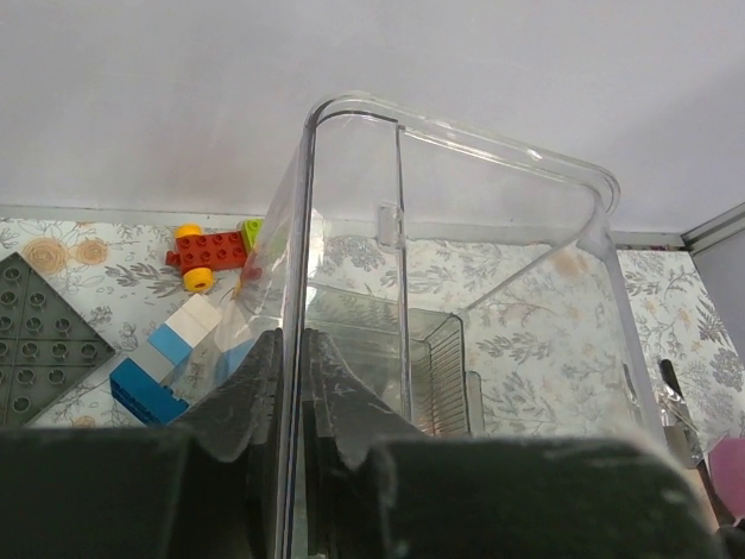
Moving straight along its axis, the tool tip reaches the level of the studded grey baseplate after 142 mm.
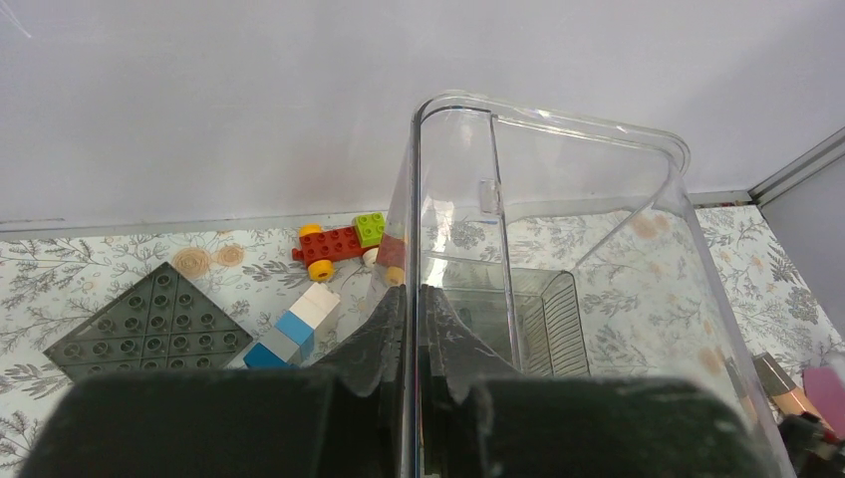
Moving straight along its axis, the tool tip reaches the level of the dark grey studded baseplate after 123 mm.
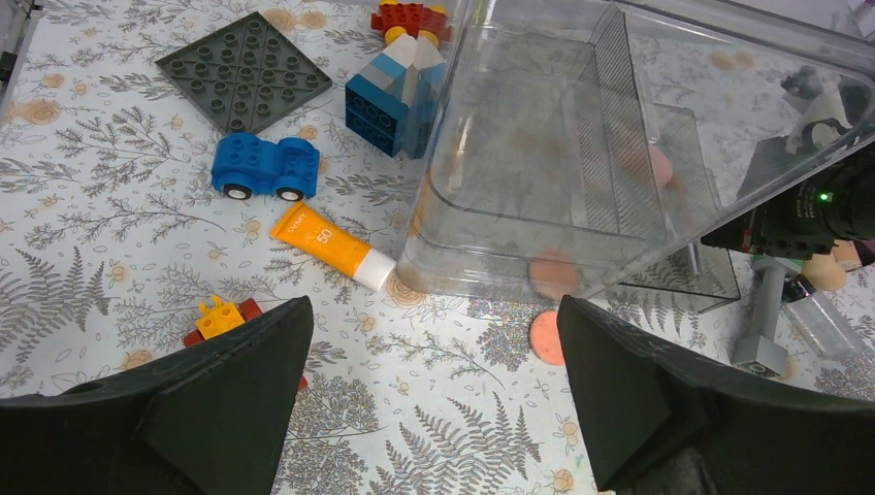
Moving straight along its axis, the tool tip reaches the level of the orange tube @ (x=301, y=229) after 197 mm.
